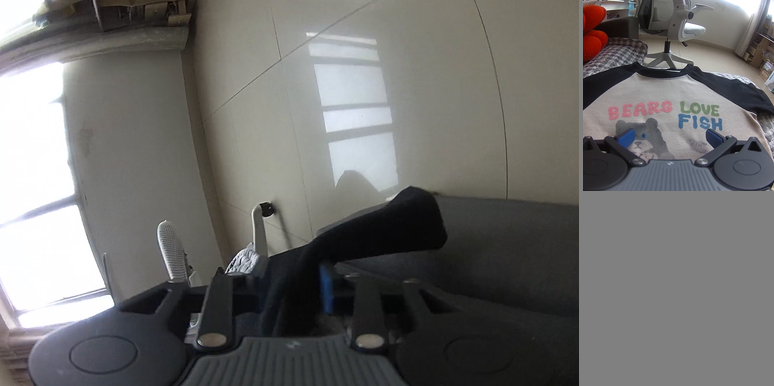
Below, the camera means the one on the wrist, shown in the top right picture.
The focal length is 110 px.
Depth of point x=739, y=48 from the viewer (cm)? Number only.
184.0
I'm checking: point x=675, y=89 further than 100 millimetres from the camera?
Yep
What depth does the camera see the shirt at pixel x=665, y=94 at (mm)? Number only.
214
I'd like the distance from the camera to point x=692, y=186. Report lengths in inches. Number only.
1.6
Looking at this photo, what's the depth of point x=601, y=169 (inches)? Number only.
1.6
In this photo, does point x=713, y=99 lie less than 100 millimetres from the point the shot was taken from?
Nope
